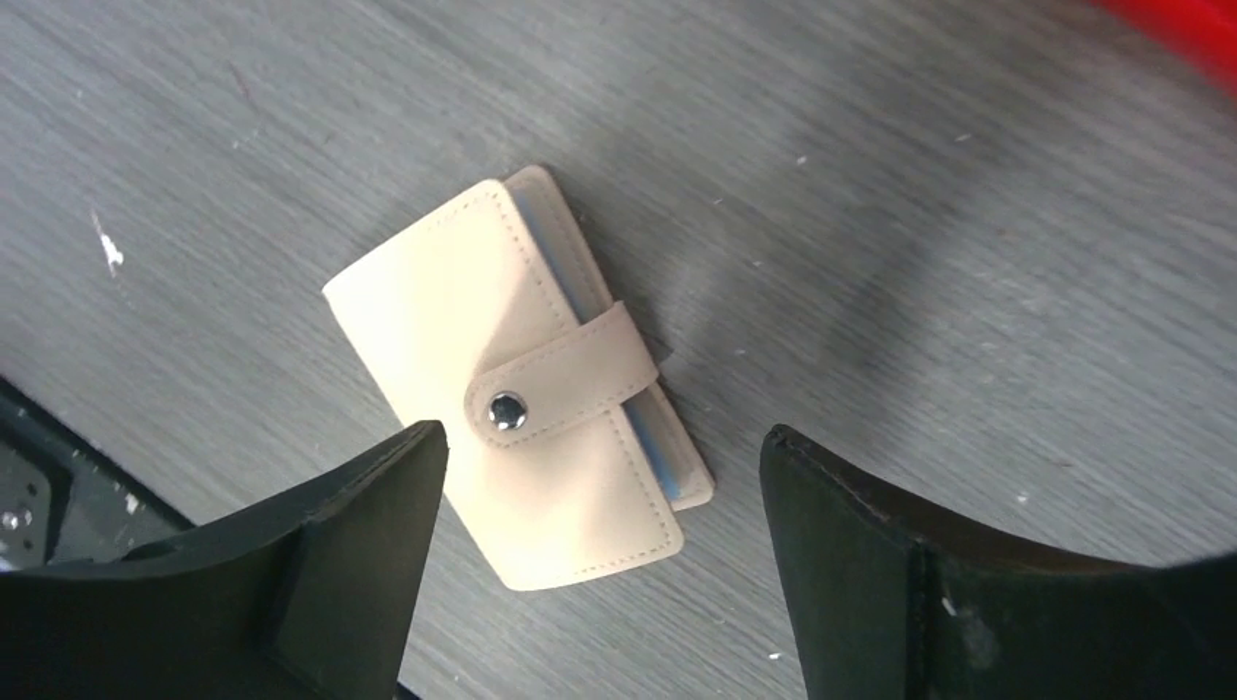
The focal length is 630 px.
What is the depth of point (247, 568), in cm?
6.9
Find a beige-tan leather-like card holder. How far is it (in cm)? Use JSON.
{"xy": [496, 339], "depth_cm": 15.9}
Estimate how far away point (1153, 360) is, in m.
0.135
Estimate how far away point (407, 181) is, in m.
0.178
